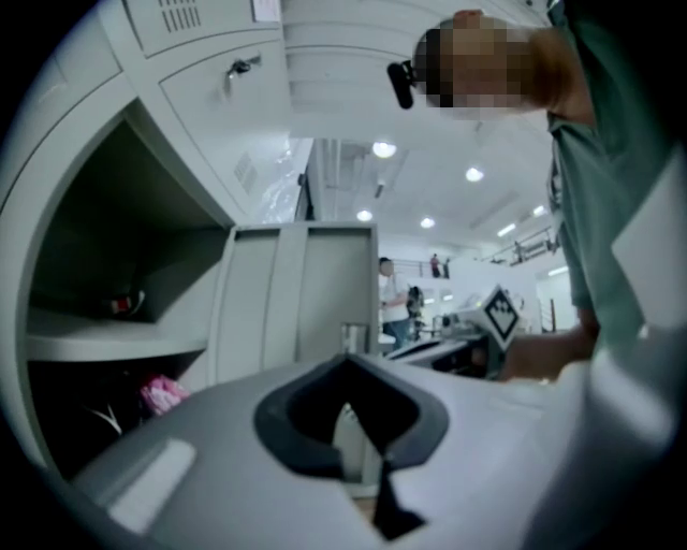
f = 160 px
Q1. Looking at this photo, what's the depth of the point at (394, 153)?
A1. 350.0 cm.

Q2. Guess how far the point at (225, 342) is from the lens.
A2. 20.2 cm.

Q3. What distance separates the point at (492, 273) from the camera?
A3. 526.0 cm.

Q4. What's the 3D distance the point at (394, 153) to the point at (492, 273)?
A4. 591.5 cm.

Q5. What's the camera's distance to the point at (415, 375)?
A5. 6.7 cm.

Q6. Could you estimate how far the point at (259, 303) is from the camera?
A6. 21.5 cm.

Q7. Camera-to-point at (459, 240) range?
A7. 670.8 cm.

